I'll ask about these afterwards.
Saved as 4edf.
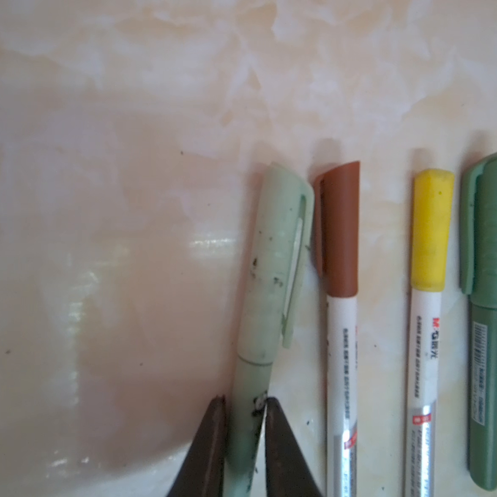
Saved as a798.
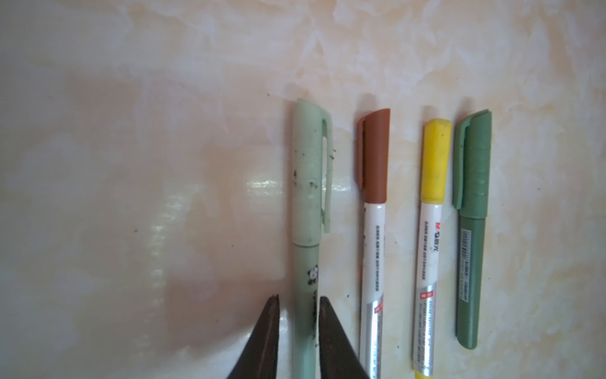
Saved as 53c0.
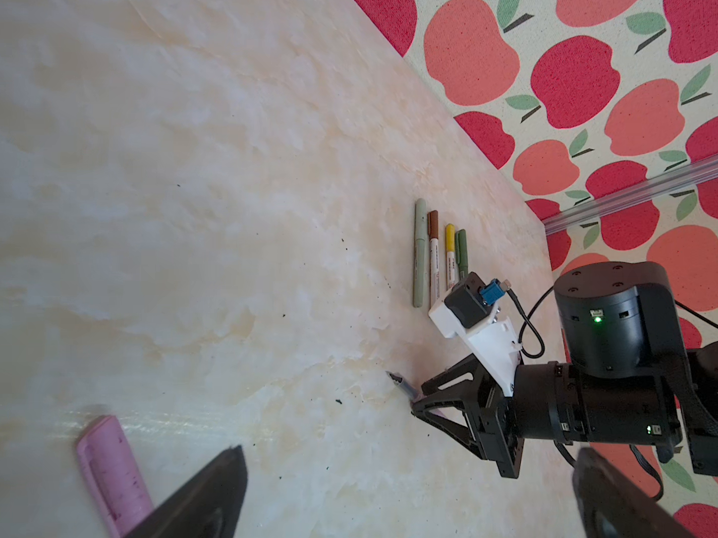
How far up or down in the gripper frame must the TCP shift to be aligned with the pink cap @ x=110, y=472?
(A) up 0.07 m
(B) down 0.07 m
B
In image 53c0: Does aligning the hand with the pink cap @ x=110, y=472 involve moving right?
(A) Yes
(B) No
B
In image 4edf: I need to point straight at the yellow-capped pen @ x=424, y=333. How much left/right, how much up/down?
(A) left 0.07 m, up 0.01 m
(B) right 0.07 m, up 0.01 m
B
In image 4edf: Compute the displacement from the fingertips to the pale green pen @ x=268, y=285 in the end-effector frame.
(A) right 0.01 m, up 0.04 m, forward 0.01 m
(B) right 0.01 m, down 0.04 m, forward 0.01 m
A
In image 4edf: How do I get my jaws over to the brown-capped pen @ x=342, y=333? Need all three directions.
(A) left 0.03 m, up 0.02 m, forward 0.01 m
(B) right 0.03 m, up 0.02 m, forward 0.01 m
B
